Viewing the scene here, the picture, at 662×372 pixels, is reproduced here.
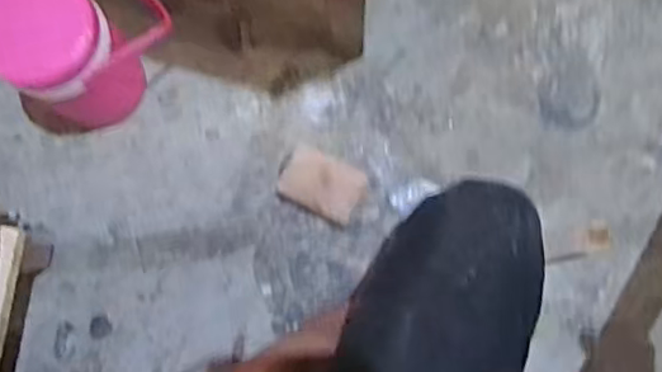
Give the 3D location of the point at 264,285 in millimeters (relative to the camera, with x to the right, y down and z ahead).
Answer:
(-74, 110, 841)

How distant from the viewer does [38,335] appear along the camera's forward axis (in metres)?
0.848

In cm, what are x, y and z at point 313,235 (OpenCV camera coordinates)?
(-1.9, 5.5, 84.7)

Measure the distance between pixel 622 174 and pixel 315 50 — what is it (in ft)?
1.207

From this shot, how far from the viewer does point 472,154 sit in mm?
848

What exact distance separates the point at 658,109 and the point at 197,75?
52.0cm

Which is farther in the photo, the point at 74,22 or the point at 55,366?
the point at 55,366

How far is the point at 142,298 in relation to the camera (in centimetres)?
84.5

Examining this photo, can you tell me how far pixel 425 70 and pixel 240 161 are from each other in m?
0.234

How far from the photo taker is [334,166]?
80.9cm

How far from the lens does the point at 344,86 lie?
0.864 meters

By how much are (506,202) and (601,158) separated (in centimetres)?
22.9

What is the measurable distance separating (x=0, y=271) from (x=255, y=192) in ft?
0.903

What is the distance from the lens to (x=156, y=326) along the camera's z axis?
84.0cm

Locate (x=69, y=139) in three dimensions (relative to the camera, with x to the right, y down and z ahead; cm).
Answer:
(-29.9, -5.4, 86.4)

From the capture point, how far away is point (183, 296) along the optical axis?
845 millimetres

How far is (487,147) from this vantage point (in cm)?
84.9

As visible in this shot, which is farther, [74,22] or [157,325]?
[157,325]

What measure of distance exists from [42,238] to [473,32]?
1.780 feet

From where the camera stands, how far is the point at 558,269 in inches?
32.40
